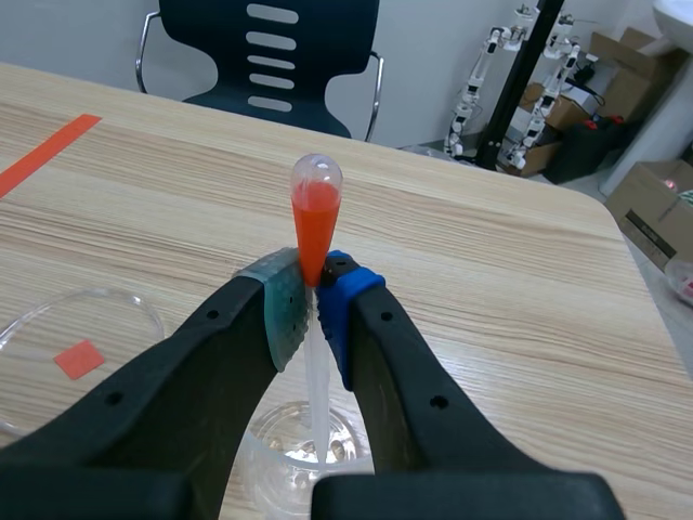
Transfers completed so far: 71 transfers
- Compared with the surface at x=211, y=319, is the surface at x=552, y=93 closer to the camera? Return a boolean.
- False
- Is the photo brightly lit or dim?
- The scene is brightly and fairly evenly lit.
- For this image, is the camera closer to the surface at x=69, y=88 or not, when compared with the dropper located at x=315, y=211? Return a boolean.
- False
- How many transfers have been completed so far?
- 71 transfers
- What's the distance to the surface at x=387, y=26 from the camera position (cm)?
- Approx. 132.5 cm
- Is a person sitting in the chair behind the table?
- No, it's empty
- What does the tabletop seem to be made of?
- Light wood or wood laminate
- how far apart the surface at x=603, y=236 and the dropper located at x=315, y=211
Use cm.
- Approx. 39.7 cm
